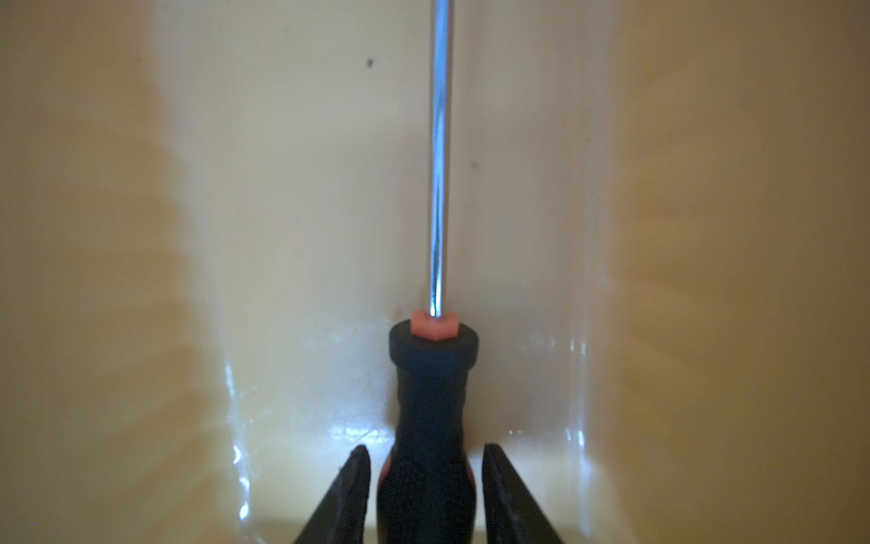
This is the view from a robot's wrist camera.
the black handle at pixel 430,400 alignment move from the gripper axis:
0.0 inches to the right; 0.9 inches up
